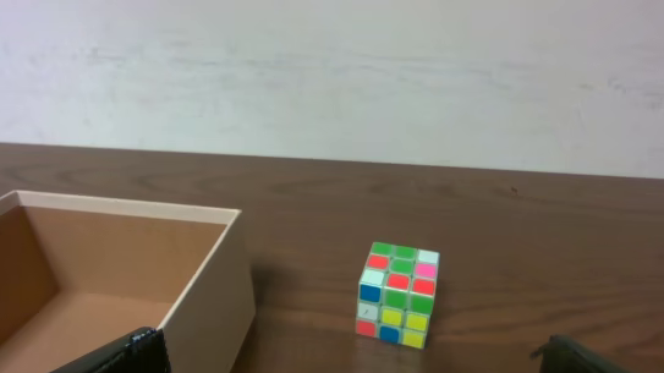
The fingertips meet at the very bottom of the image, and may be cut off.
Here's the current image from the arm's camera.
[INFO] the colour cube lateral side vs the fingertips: right
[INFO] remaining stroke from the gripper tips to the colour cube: 6.6 inches
